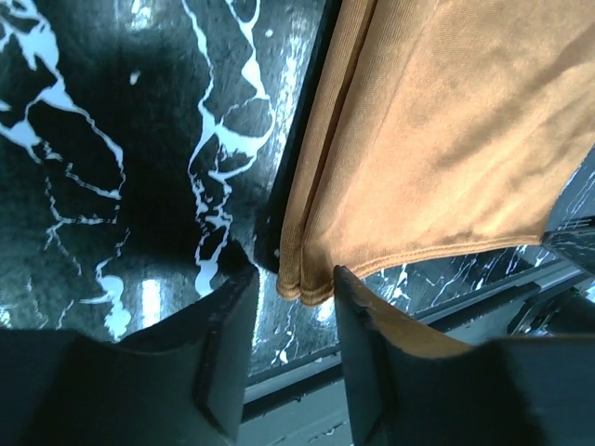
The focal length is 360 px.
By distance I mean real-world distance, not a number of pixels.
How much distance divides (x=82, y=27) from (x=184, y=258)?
0.075 m

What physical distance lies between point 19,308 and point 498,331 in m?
0.452

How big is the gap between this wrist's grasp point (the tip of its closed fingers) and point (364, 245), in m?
0.043

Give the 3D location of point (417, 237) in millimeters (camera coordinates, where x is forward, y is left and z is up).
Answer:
(199, -65, -6)

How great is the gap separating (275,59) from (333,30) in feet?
0.072

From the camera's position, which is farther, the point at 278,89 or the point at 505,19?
the point at 505,19

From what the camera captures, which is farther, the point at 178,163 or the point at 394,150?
the point at 394,150

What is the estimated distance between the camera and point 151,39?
0.089 m

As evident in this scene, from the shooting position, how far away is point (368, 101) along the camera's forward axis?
120 mm

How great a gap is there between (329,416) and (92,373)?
27.5 cm

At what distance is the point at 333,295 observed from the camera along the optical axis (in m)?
0.167

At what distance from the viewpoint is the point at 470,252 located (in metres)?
0.242

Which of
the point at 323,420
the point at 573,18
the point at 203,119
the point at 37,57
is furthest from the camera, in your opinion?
the point at 323,420

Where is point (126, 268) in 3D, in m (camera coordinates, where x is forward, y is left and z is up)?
(0.120, 0.057, -0.014)

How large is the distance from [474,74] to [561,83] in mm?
81

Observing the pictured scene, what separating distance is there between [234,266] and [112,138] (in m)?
0.067

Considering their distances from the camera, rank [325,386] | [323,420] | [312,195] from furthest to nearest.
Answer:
[323,420] → [325,386] → [312,195]

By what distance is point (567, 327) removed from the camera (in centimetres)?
43.3

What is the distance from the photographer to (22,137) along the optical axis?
86 millimetres

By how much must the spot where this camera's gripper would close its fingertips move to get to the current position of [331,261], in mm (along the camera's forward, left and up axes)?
(12, -16, 4)

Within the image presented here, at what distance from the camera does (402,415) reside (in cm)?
6.0

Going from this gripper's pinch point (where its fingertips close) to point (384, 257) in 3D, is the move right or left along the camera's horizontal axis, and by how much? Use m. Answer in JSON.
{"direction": "right", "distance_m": 0.046}

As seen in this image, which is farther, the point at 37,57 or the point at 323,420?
the point at 323,420

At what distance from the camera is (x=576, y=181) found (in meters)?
0.296

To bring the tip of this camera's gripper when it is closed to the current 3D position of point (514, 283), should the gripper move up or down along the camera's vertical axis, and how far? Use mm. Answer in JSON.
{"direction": "down", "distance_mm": 38}

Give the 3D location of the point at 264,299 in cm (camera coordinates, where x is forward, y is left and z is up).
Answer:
(16.6, 1.6, -3.3)

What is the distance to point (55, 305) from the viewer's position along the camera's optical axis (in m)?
0.113
